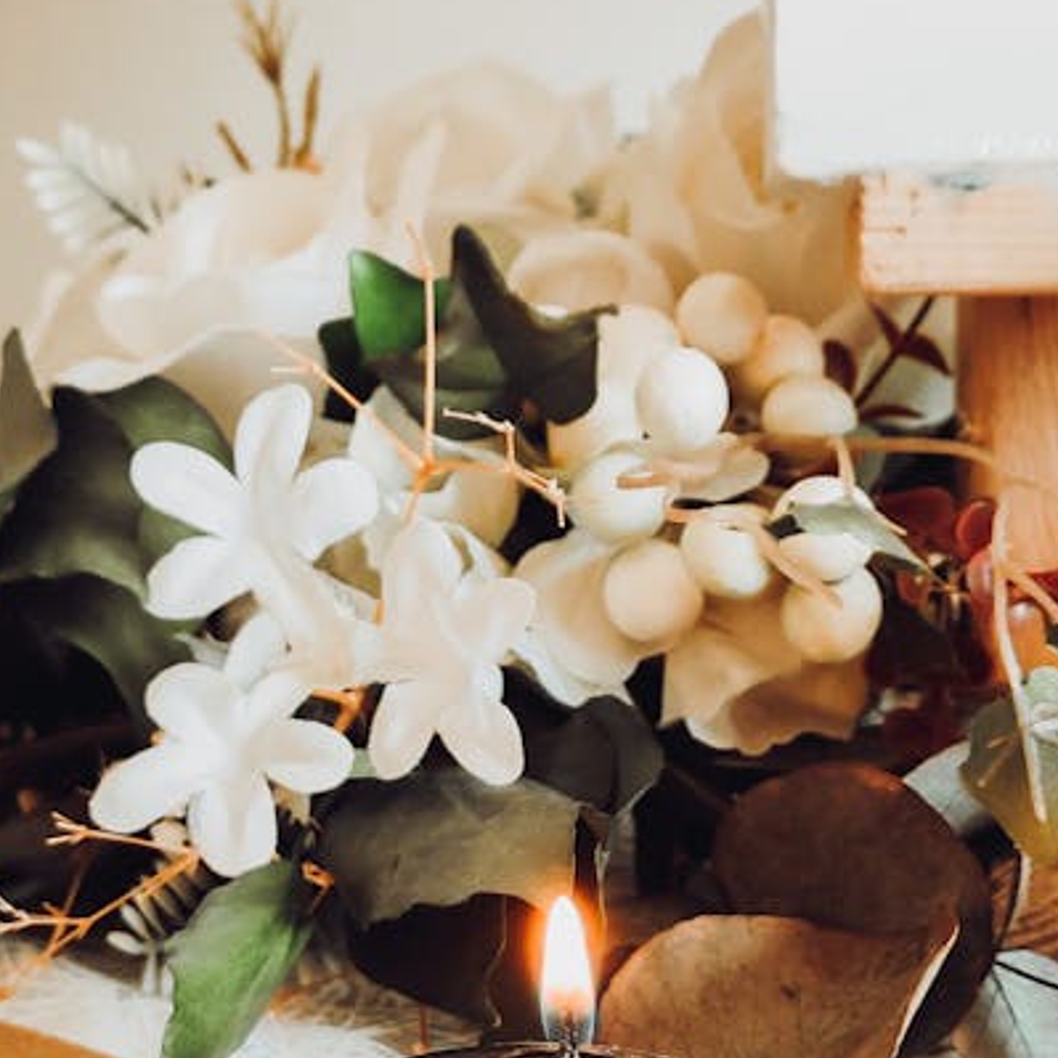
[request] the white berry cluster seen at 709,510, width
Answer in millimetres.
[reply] 49 mm
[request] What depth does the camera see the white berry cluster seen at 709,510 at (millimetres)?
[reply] About 469 mm.
